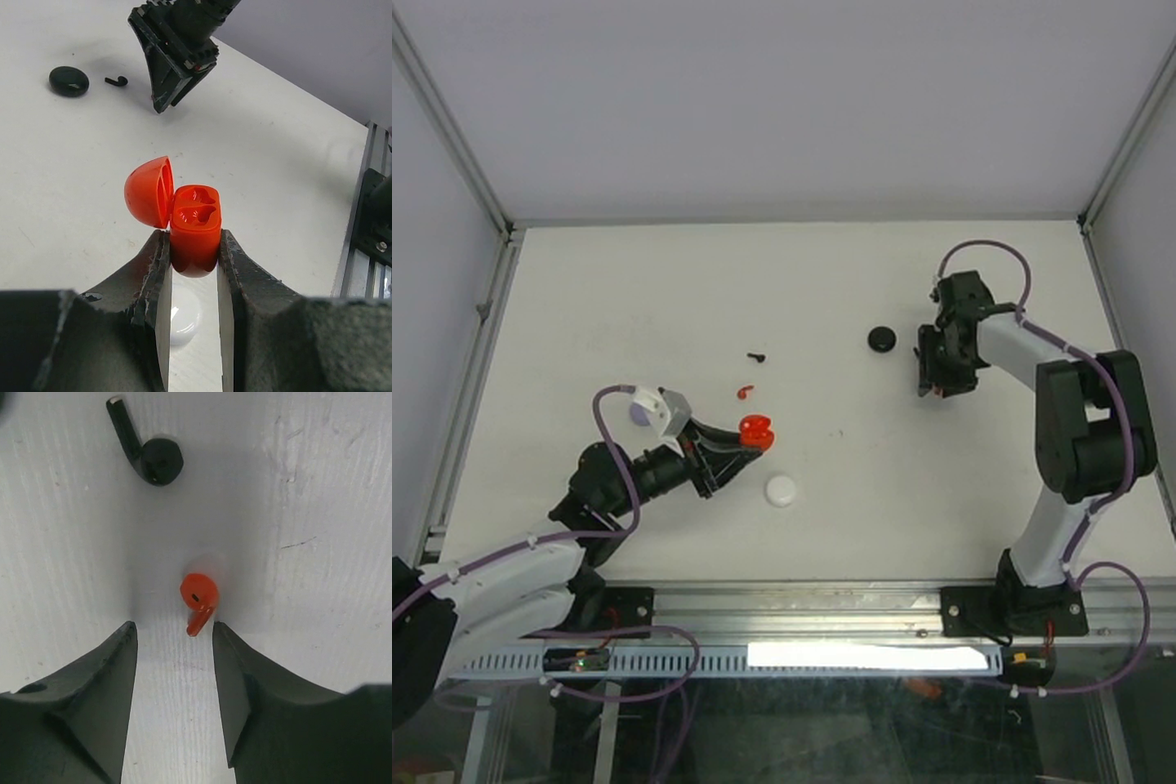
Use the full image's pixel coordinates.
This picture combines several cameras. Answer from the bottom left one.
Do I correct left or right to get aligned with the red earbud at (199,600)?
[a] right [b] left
a
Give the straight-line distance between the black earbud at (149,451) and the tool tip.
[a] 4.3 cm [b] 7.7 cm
b
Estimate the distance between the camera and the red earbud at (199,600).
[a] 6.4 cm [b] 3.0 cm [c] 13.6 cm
c
